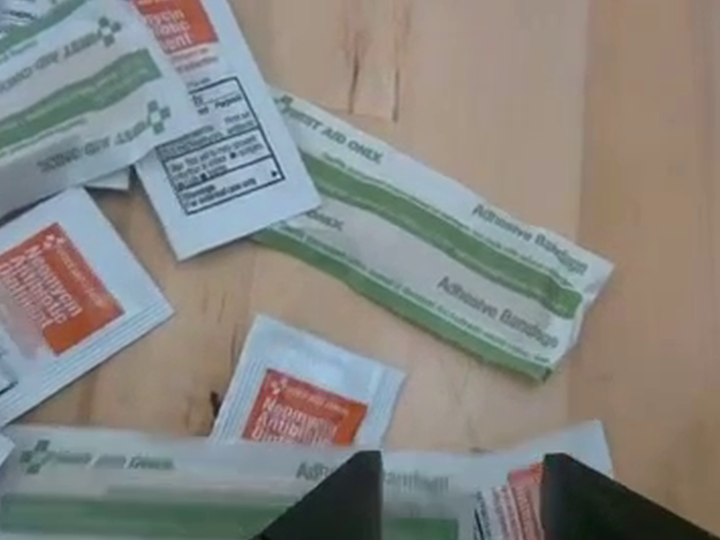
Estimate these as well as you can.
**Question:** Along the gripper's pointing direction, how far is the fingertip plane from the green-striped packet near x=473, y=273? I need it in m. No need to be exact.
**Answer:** About 0.05 m.

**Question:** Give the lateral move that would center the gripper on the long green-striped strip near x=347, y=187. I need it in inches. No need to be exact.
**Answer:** 1 in to the left.

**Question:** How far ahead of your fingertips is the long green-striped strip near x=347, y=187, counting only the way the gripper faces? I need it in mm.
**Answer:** About 51 mm.

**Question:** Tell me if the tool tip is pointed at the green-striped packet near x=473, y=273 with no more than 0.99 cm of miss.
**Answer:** No.

